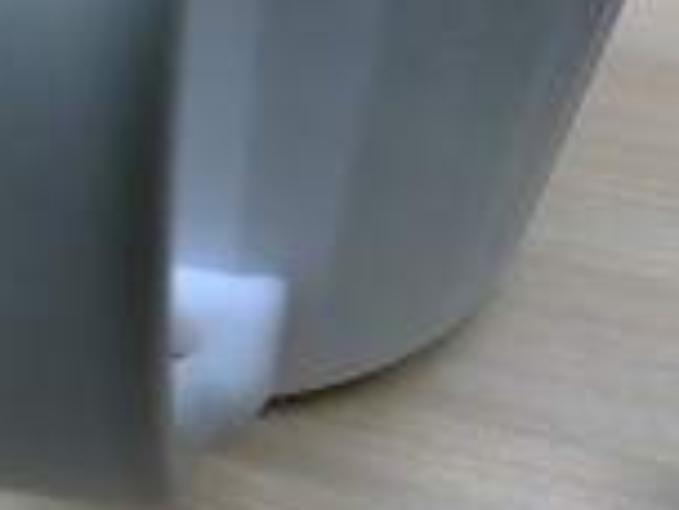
[INFO] lens-to-point [649, 284] distance: 138 millimetres
[INFO] lens-to-point [440, 427] distance: 116 millimetres
[INFO] lens-to-point [404, 301] distance: 103 millimetres
[INFO] lens-to-point [341, 476] distance: 108 millimetres
[INFO] lens-to-point [261, 2] distance: 73 millimetres
[INFO] lens-to-point [480, 293] distance: 118 millimetres
